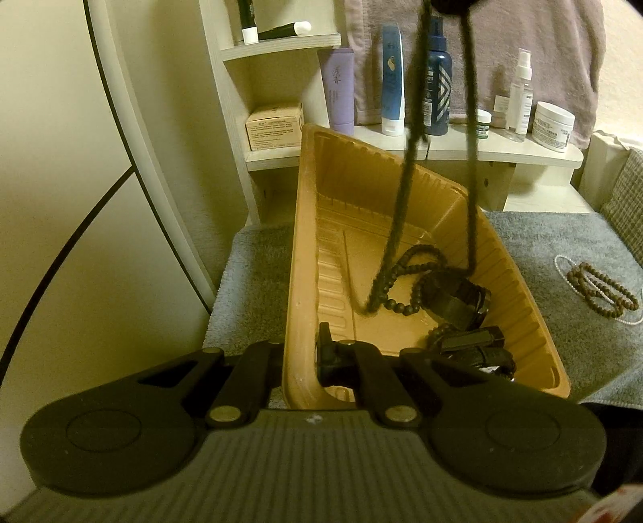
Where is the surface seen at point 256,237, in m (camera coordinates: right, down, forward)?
(-0.071, -0.024, 0.360)

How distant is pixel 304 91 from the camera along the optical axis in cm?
35.1

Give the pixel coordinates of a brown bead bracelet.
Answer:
(603, 289)

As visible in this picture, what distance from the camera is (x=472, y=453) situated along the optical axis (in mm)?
43

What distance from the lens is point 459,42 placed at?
28.0 cm

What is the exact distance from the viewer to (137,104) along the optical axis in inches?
13.30

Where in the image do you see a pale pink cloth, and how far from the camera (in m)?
(522, 48), 0.264 m

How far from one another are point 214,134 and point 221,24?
17.9 cm

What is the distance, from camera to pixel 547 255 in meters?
0.309

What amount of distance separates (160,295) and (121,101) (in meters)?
0.304

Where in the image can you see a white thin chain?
(562, 266)

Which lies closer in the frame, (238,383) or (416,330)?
(238,383)

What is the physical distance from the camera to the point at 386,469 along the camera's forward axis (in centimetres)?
4.3

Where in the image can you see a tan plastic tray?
[305,225]

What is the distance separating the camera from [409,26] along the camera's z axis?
0.274 m

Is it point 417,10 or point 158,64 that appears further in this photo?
point 158,64

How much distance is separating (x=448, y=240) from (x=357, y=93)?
210 mm

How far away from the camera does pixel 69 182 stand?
25.3 cm

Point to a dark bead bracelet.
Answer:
(406, 277)

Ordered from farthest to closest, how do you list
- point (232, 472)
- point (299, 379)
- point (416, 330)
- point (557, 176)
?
1. point (557, 176)
2. point (416, 330)
3. point (299, 379)
4. point (232, 472)

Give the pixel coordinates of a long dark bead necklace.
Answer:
(406, 189)

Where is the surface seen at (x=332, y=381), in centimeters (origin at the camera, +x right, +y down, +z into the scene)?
(0.6, 4.1, 9.3)

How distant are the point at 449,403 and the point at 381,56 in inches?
14.59
